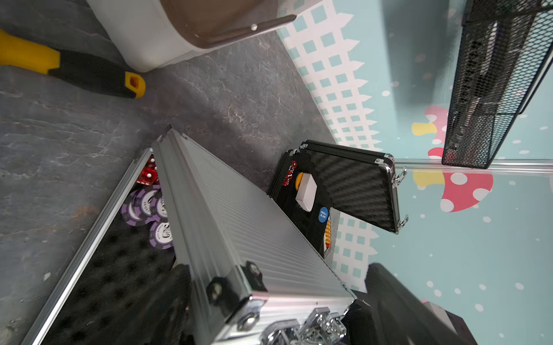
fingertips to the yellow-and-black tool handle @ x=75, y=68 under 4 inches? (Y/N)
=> N
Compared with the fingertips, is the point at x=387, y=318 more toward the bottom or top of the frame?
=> bottom
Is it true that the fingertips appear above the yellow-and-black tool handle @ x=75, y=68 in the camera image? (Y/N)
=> N
